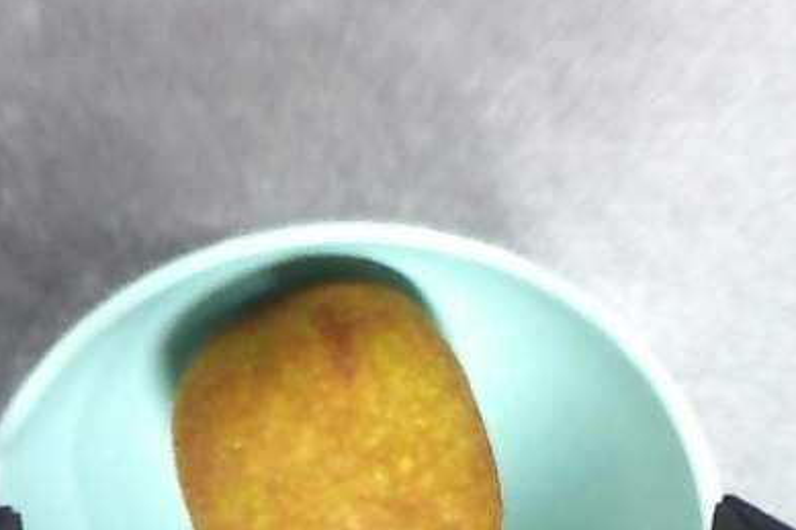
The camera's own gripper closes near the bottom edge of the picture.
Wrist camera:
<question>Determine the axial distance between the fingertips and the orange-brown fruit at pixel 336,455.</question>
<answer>0.032 m</answer>
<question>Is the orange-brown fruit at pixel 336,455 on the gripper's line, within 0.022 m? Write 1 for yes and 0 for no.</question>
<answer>1</answer>
